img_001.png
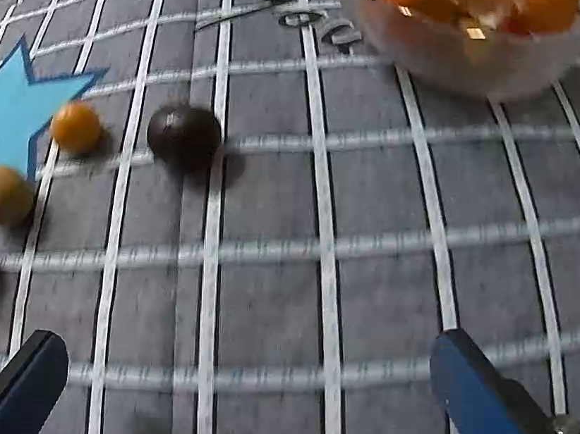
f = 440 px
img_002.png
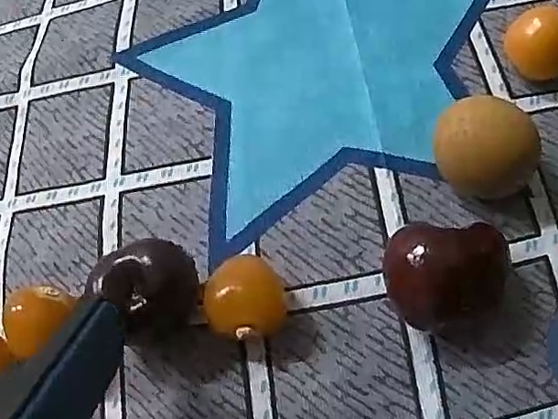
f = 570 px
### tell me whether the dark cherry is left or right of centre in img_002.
right

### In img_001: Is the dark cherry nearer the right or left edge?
left

